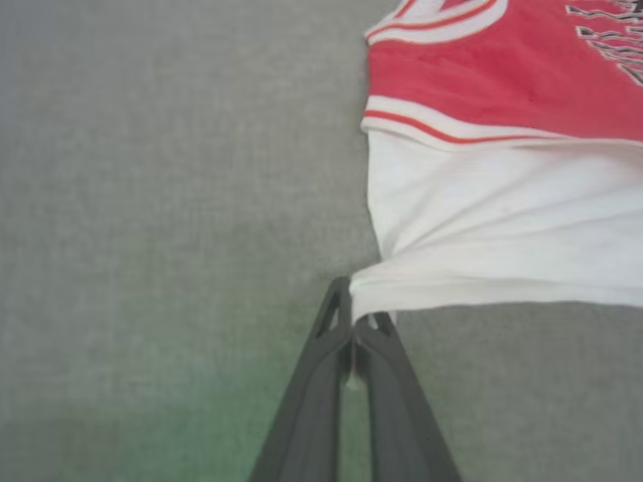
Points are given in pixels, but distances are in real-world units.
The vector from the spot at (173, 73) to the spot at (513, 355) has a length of 8.6 in.
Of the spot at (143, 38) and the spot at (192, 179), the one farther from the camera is the spot at (143, 38).
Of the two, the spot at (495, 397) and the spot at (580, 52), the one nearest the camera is the spot at (495, 397).
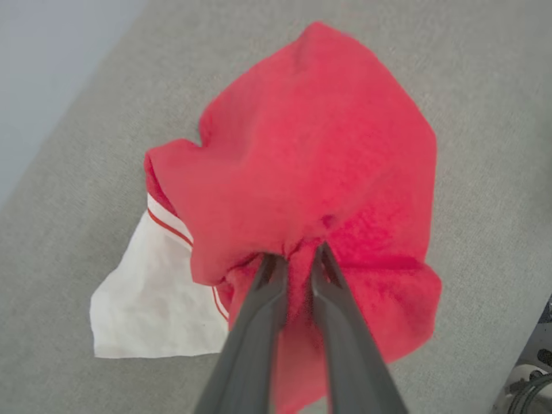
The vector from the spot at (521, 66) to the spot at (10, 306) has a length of 20.9 in.
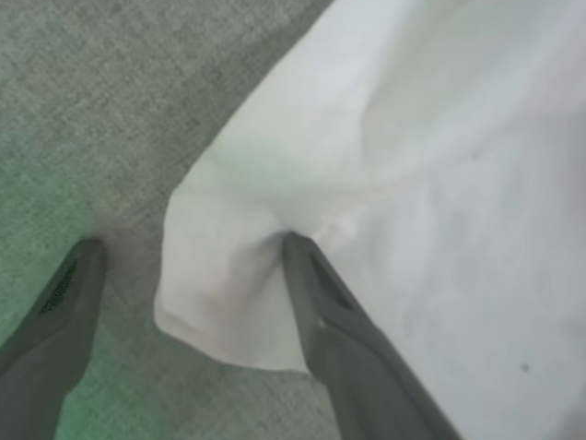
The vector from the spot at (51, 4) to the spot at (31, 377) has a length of 2.6 in.
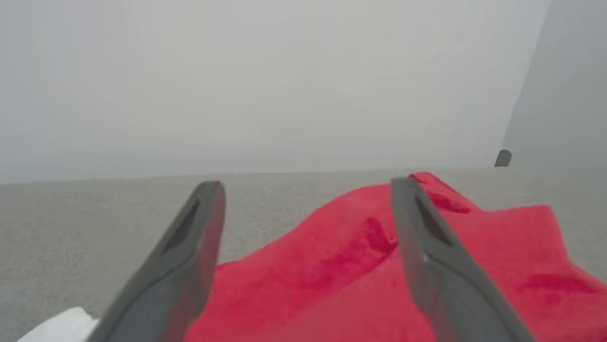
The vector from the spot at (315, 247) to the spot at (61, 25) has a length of 16.7 in.
